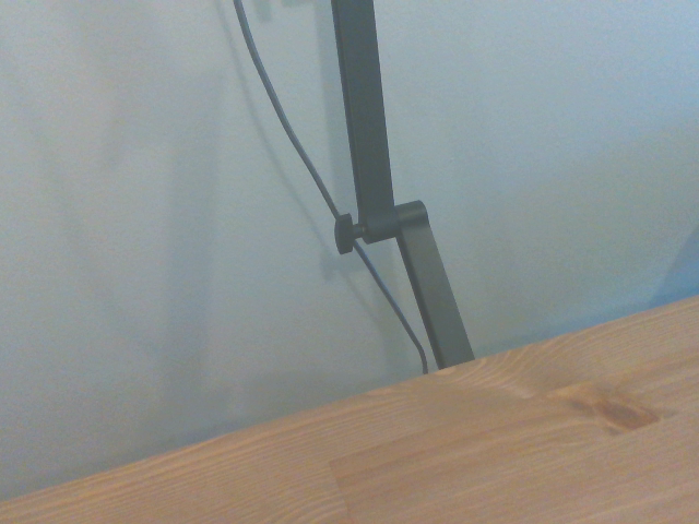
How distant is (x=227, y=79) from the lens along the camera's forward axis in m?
0.594

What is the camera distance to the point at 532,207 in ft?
2.563

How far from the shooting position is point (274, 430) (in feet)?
1.335

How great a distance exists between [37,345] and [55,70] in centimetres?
28.5

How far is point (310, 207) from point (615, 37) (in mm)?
361

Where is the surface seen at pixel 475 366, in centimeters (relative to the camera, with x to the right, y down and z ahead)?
(8.6, 6.4, 44.0)

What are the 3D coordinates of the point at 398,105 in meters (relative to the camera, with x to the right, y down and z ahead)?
(0.051, -0.164, 0.658)

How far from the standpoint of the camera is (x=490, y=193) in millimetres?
751

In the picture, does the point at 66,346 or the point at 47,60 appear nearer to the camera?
the point at 47,60

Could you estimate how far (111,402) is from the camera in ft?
2.447

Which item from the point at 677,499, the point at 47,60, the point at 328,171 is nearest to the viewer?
the point at 677,499

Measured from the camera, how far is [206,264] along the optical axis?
0.688 metres

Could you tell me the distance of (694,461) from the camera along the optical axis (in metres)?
0.374

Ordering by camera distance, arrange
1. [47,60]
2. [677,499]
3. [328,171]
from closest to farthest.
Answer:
[677,499]
[47,60]
[328,171]

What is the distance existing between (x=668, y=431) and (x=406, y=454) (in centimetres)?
15.4

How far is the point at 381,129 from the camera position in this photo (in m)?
0.513

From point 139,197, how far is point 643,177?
0.585 meters

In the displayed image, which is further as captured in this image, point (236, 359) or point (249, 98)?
point (236, 359)

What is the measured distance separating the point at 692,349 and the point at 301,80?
0.393 meters

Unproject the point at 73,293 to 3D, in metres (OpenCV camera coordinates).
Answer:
(-0.271, 0.023, 0.661)

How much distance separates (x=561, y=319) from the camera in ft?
2.954

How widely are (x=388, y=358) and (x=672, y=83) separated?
45.6cm
